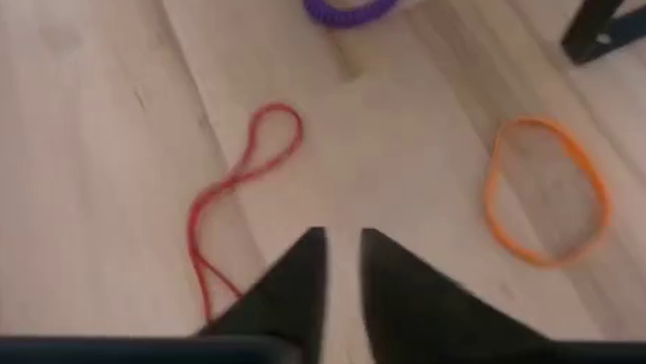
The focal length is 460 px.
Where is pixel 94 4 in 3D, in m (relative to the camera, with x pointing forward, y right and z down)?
(0.264, -0.136, -0.105)

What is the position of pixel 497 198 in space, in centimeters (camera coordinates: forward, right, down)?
(20.5, 7.6, 0.7)

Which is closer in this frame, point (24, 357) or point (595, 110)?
point (24, 357)

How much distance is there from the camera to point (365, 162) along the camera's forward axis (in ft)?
0.708

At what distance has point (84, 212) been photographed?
224 mm

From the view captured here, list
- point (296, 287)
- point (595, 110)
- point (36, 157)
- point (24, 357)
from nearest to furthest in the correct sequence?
1. point (24, 357)
2. point (296, 287)
3. point (595, 110)
4. point (36, 157)

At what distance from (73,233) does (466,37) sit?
21.8 centimetres

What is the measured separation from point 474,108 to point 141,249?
0.171 meters

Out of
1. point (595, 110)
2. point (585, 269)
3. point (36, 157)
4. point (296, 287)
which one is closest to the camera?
point (296, 287)

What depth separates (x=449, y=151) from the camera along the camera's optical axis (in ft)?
0.700

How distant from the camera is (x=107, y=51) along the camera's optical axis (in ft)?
0.828

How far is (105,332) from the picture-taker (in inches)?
8.04

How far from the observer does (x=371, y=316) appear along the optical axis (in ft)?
0.308

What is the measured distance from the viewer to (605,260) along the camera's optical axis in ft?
0.630

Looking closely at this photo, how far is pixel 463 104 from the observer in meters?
0.220

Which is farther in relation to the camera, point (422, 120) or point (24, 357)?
point (422, 120)

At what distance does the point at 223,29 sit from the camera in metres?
0.249

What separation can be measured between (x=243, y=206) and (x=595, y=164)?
159 millimetres

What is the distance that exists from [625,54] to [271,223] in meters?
0.185

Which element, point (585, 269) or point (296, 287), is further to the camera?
point (585, 269)

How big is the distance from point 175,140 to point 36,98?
0.296ft

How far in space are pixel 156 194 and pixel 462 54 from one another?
16.5 cm

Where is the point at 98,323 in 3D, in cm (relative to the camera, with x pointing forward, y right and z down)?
(20.6, -10.2, 6.4)
